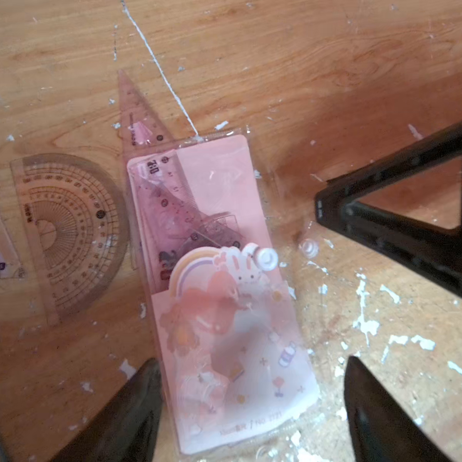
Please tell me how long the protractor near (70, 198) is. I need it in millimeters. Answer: ~91 mm.
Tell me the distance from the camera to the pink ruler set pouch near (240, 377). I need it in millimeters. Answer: ~142 mm.
